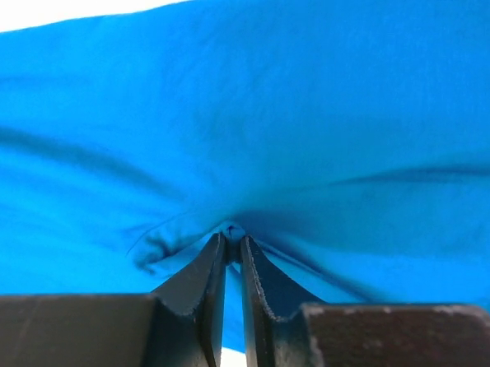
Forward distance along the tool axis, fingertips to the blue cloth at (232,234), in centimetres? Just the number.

0.6

